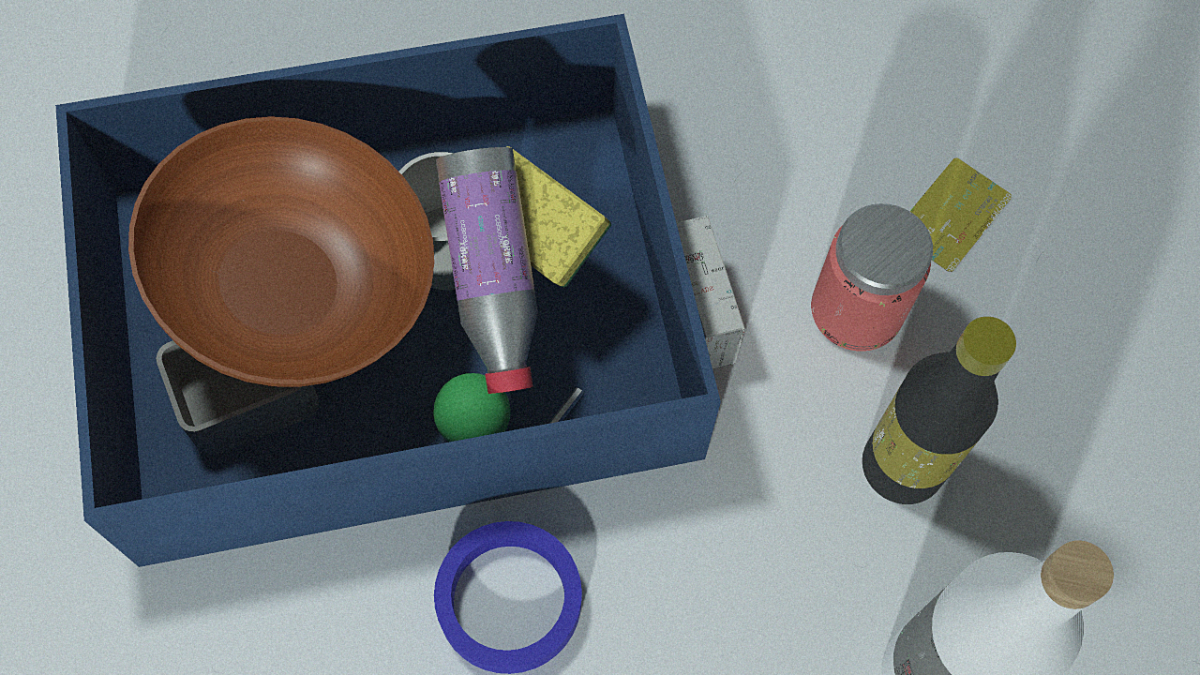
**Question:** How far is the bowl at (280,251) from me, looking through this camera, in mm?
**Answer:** 997

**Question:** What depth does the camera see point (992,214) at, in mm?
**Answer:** 1107

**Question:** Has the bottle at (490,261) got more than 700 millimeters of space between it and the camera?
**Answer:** Yes

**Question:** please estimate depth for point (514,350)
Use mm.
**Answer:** 936

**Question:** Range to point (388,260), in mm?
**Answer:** 999

